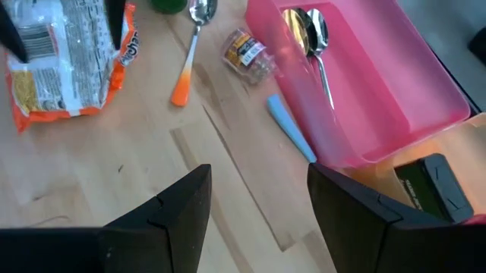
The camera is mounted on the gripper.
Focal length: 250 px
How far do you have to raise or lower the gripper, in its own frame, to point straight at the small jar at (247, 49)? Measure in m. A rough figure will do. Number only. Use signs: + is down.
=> -0.05
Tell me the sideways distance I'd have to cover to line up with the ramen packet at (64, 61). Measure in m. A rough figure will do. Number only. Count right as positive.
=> -0.16
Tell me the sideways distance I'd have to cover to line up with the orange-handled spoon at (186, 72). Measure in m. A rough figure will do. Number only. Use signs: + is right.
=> -0.07
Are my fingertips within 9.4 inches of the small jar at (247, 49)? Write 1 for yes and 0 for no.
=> 1
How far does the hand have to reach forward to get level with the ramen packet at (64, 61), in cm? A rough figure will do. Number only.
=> 12
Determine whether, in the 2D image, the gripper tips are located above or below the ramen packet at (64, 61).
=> below
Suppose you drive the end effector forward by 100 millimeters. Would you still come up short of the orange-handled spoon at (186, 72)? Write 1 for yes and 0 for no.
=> 1
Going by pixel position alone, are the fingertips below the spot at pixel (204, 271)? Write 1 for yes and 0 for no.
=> 0
